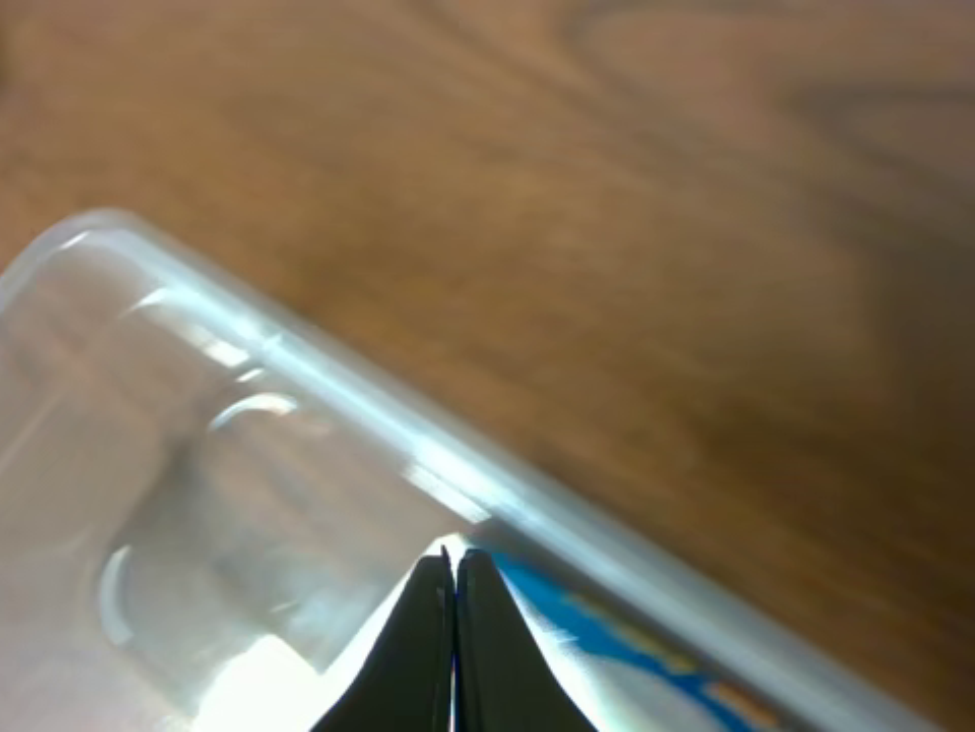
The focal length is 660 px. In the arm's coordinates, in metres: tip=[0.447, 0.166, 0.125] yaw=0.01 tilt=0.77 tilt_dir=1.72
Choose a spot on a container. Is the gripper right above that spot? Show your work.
Container: at (131, 509)
Spot straight below the gripper: (508, 598)
Offset right in the image ≈ -0.140 m
Offset up in the image ≈ 0.029 m
Image right, in the arm's axes = (cos(yaw), sin(yaw)) = (cos(0.01), sin(0.01)) = (1.000, 0.010)
Image up, in the arm's axes = (-sin(yaw), cos(yaw)) = (-0.010, 1.000)
Move = offset right × image right + offset up × image up = -0.140 × (1.000, 0.010) + 0.029 × (-0.010, 1.000) = (-0.140, 0.028) m
Goal = tip + move = (0.447, 0.166) + (-0.140, 0.028) = (0.307, 0.194) m
Length of the move = √((-0.140)² + 0.028²) = 0.143 m
Lined up (within 0.02 m)? 0.143 ≥ 0.02, so no
